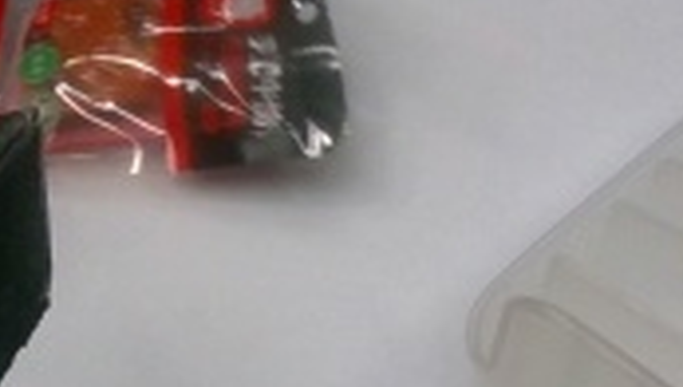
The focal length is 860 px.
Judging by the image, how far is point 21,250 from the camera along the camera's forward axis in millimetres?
85

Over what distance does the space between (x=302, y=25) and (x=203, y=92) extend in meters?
0.045

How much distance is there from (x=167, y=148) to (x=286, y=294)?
0.252 feet

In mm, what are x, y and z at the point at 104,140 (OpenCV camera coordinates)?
(-93, -21, 330)

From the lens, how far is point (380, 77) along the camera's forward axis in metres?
0.379

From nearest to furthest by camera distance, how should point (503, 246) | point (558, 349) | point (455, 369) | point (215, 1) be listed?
point (558, 349)
point (455, 369)
point (503, 246)
point (215, 1)

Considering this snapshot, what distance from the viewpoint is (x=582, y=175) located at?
1.101ft

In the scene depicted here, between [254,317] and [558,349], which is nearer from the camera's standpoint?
[558,349]

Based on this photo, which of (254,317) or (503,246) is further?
(503,246)

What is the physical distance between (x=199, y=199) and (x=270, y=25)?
0.071 meters

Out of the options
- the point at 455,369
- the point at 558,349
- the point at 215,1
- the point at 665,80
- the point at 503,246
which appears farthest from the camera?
the point at 665,80

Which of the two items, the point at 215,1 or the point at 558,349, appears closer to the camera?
the point at 558,349

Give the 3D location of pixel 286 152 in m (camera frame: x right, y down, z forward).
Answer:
(-0.021, -0.015, 0.313)

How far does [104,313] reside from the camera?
27.9cm

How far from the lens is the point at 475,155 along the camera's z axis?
0.343 m

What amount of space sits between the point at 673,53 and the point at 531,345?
0.861 feet

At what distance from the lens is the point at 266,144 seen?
0.313 m

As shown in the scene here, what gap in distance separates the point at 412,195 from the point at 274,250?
0.058 metres

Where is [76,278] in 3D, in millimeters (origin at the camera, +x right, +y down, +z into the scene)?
(-90, 29, 289)

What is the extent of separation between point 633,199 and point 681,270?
2.2 cm

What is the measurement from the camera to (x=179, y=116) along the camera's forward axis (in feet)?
1.038

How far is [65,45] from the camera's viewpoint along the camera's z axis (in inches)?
13.36

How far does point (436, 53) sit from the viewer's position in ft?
1.291
